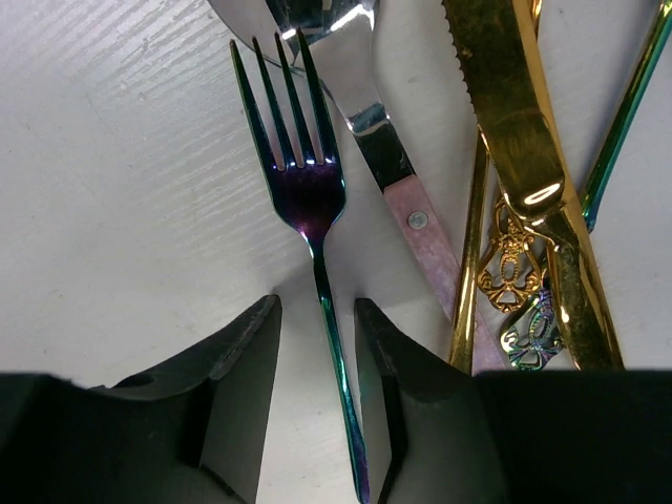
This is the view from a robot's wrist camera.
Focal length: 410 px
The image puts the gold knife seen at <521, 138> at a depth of 107 mm.
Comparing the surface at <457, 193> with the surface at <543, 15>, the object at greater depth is the surface at <457, 193>.
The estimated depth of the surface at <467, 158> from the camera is 119 mm.
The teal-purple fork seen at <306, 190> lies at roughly 125 mm from the camera.
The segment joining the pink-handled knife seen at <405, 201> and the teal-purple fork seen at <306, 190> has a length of 30 mm.
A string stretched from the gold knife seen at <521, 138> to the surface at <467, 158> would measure 16 mm.
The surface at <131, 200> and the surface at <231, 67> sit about 53 mm from each other.
